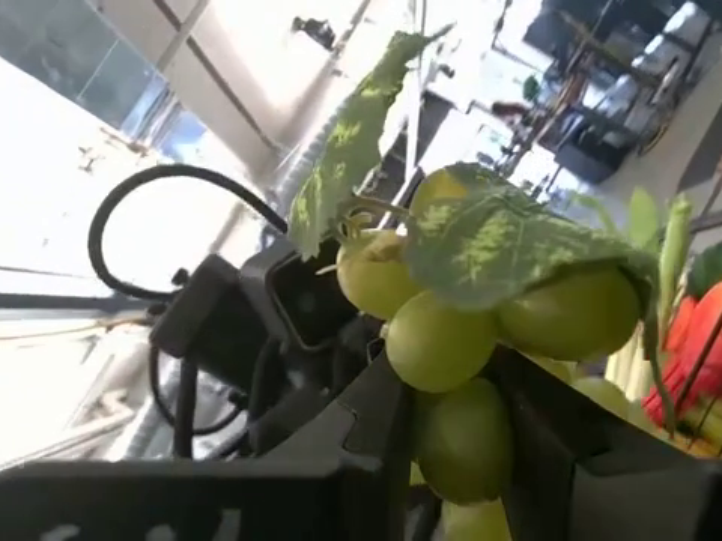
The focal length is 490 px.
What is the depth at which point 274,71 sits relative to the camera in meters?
4.02

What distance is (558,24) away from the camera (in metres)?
4.20

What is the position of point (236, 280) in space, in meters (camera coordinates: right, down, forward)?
(-0.067, 0.005, 0.276)

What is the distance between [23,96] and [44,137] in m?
0.24

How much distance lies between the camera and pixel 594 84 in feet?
13.98

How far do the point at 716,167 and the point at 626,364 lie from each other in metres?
2.91

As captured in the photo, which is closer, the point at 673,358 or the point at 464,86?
the point at 673,358

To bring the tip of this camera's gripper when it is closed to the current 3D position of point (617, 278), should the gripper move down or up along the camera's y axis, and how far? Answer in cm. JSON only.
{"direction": "up", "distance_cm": 1.8}

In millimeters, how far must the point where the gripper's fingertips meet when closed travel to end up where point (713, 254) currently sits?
451

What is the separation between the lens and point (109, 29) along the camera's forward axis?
2.28 meters

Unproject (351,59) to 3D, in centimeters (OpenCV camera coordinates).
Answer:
(-7.6, -193.0, 448.0)

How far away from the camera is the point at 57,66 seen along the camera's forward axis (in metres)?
2.15

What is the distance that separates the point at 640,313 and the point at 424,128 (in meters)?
4.85

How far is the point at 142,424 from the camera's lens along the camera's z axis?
179.60 inches

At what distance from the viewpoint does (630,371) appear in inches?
19.79

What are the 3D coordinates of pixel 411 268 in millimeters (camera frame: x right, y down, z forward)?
(10, 0, 90)

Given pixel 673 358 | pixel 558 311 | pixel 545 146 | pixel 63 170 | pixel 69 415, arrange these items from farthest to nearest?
pixel 545 146 → pixel 69 415 → pixel 63 170 → pixel 673 358 → pixel 558 311

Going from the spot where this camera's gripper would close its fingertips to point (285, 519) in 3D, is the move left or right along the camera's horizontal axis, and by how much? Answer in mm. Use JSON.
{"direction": "left", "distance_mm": 26}

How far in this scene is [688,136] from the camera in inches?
131.62

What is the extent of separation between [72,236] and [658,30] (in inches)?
186.92

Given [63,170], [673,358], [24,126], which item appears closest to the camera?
[673,358]

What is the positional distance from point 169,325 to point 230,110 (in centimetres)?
379.6

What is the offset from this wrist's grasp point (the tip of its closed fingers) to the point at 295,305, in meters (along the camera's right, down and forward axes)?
(-0.050, -0.003, 0.120)

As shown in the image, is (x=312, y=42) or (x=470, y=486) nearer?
(x=470, y=486)

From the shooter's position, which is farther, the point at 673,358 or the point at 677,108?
the point at 677,108

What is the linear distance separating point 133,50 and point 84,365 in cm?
259.8

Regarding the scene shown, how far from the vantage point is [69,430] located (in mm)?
4117
